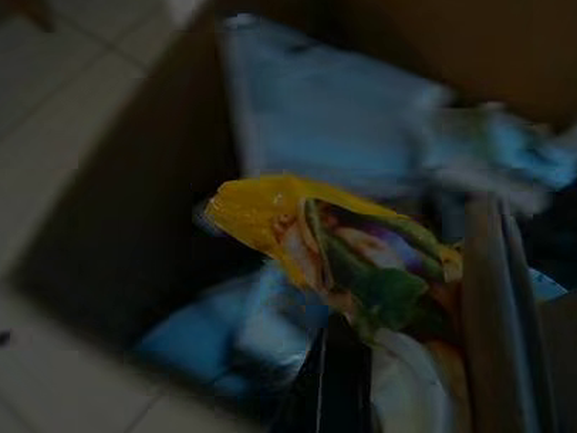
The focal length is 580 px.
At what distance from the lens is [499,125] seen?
28.0cm

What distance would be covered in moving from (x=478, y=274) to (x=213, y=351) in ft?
0.797

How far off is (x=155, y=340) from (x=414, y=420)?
25.1cm

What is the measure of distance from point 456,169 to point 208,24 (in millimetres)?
133

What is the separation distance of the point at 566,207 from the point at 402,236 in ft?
0.682

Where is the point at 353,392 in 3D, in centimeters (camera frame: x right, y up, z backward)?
(0.9, -2.3, -7.5)

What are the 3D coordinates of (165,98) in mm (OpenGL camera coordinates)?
(-55, 53, -268)

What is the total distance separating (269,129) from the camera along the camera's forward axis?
0.265m

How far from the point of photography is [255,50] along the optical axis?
27.8 cm

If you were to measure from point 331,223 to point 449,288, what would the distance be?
0.069ft

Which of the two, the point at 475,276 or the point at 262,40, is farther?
the point at 262,40

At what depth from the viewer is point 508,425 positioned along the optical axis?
0.064 metres

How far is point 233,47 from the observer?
276 millimetres

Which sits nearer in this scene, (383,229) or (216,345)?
(383,229)

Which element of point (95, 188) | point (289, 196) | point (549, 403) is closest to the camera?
point (549, 403)

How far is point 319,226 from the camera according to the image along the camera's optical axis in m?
0.092

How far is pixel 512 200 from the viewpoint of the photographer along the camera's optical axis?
25.9cm

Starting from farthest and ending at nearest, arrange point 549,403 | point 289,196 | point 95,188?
point 95,188, point 289,196, point 549,403

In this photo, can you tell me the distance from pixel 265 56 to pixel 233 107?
0.037 metres

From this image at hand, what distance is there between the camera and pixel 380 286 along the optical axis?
8.4cm

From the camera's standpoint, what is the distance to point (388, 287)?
8.4cm

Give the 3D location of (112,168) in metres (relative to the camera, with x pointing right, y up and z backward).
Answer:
(-0.075, 0.021, -0.258)
